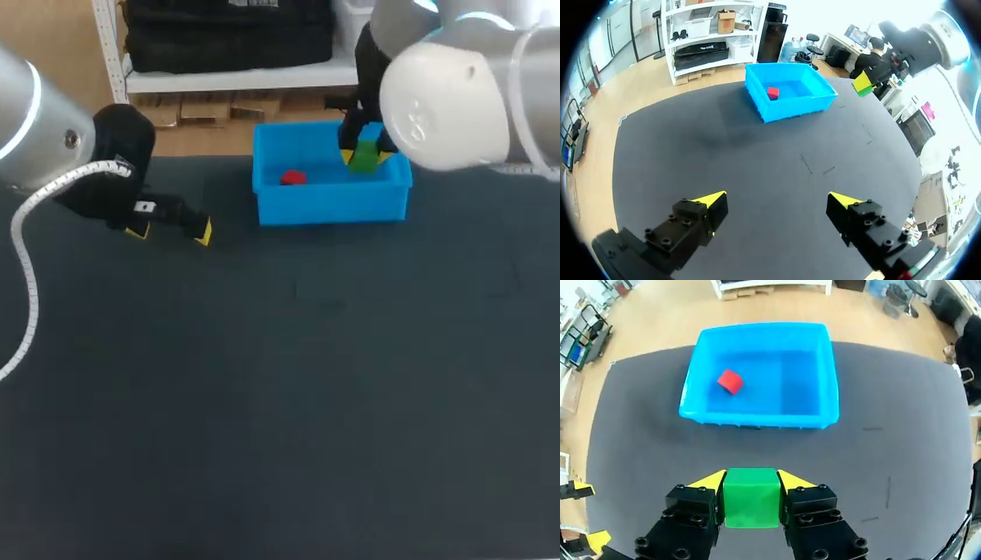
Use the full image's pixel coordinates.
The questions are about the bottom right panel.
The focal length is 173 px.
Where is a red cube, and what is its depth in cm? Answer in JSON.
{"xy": [730, 381], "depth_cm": 28.7}
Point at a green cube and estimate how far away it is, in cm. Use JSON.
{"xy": [751, 502], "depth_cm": 8.9}
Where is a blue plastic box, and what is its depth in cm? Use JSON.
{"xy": [759, 418], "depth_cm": 21.9}
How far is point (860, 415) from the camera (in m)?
0.264
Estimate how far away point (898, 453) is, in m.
0.228
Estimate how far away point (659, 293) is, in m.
1.845
